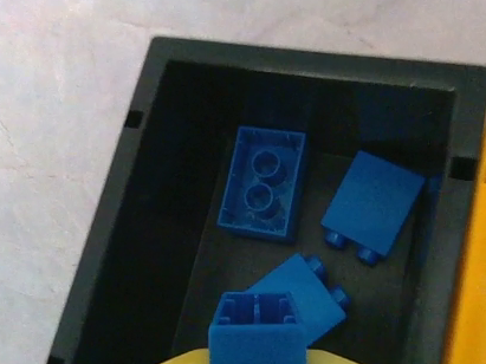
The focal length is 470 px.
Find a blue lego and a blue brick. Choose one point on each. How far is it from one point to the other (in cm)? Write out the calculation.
Blue lego: pixel (269, 163), depth ≈ 21.6 cm
Blue brick: pixel (370, 206), depth ≈ 20.0 cm
Gap in the image plane ≈ 4.7 cm
Depth gap = 21.6 - 20.0 = 1.6 cm
Distance = √(gap in the image plane² + depth gap²) = √(4.7² + 1.6²) = 5.0 cm
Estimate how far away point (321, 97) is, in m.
0.170
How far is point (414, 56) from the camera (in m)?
0.231
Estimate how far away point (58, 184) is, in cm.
26.5
